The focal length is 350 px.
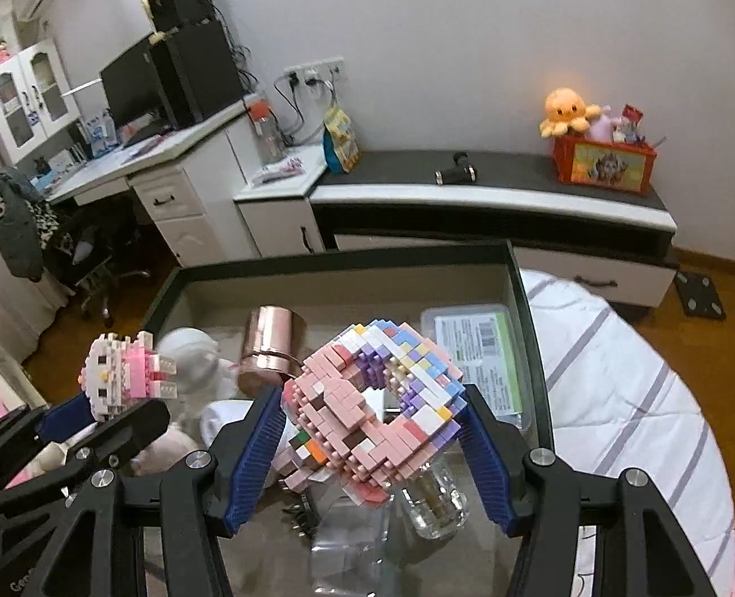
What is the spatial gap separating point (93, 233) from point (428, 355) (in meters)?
1.932

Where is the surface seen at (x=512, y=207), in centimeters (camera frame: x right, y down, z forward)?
(39.9, -25.1, 87.6)

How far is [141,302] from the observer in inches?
61.58

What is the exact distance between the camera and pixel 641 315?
96.5cm

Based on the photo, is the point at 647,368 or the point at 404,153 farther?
the point at 404,153

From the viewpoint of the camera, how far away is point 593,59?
0.748m

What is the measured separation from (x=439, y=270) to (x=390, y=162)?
103.8 centimetres

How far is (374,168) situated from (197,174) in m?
0.600

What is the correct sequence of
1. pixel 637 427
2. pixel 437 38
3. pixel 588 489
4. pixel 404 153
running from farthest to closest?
pixel 404 153 > pixel 437 38 > pixel 637 427 > pixel 588 489

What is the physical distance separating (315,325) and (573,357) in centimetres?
19.7

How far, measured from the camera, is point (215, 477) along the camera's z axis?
0.069 m

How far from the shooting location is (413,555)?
147 millimetres

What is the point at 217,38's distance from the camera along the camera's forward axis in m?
0.921

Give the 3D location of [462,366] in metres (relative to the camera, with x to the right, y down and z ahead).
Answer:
(0.054, 0.038, 0.189)

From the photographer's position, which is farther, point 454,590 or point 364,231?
point 364,231

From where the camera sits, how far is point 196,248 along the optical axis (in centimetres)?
118.1

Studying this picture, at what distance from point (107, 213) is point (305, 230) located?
123.7cm

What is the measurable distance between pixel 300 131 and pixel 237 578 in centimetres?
142.2

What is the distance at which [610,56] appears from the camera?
0.709 metres

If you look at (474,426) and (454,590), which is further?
(454,590)

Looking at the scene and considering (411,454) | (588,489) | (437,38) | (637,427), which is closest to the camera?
(588,489)

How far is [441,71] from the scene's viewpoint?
974mm

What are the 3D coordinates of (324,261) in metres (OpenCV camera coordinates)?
(-0.032, -0.028, 0.255)
